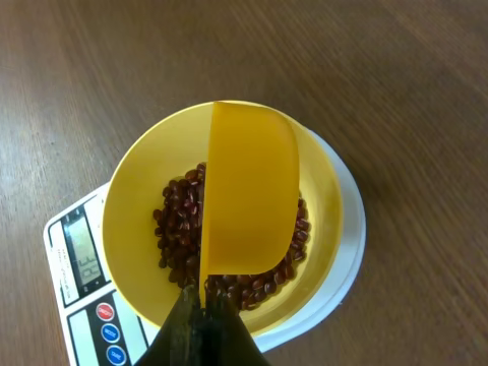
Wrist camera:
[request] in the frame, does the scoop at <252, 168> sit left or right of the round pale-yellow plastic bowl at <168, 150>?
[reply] right
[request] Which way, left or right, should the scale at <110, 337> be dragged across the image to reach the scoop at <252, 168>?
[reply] right
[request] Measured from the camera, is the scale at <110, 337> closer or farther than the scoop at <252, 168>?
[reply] farther
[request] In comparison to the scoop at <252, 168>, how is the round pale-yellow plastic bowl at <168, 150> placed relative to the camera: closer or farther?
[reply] farther
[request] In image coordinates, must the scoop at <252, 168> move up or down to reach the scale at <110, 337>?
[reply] down
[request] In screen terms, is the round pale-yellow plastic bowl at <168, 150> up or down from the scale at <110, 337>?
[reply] up
